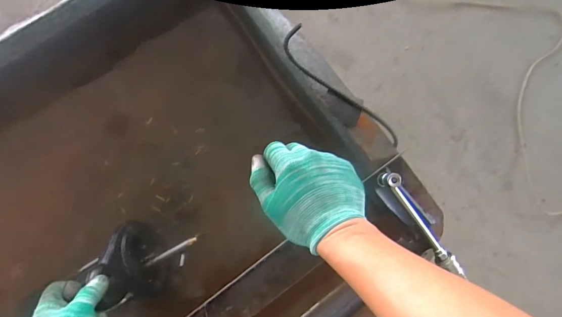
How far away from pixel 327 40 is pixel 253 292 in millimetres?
1072

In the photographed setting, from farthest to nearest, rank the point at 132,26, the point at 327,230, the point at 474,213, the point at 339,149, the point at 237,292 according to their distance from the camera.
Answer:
the point at 474,213
the point at 132,26
the point at 339,149
the point at 237,292
the point at 327,230

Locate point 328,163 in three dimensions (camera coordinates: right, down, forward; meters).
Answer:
(0.051, 0.005, 0.349)

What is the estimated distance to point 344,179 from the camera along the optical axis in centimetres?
35.2

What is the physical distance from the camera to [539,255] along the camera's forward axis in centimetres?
116.5

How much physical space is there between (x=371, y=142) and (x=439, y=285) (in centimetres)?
22.0

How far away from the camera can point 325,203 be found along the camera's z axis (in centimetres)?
33.1

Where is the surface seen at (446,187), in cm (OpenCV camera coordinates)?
(60.3, 10.4, 118.3)

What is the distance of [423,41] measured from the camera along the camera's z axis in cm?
124.0

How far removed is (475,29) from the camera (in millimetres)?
1211

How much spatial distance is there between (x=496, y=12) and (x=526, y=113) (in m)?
0.40

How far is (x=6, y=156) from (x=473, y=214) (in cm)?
136.5

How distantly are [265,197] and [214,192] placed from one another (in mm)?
281

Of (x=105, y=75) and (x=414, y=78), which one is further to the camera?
(x=414, y=78)

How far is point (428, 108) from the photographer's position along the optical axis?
1.21 metres

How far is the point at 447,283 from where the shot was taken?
244 mm

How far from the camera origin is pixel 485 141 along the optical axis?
120.1cm

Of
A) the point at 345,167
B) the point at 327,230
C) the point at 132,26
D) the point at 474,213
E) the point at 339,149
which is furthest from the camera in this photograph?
the point at 474,213

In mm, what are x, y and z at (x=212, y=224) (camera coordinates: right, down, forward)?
(-128, 123, 606)

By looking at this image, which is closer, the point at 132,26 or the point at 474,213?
the point at 132,26

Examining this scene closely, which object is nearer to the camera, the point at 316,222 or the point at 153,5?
the point at 316,222

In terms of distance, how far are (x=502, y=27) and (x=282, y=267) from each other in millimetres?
1283

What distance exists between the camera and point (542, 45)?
120.8 cm
